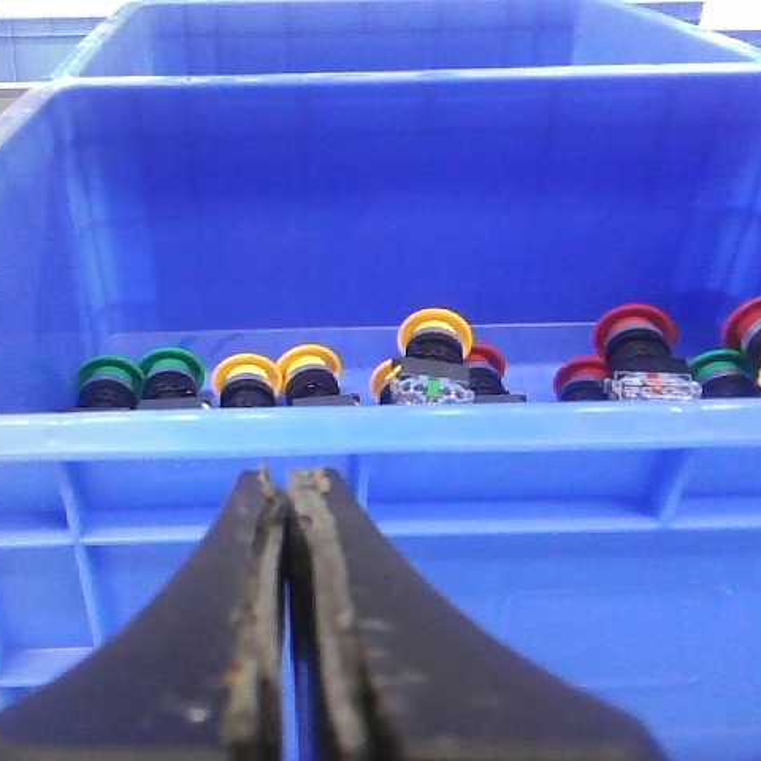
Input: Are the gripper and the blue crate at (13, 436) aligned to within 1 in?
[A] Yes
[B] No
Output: B
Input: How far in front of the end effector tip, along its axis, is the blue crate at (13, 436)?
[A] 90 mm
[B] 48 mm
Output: B
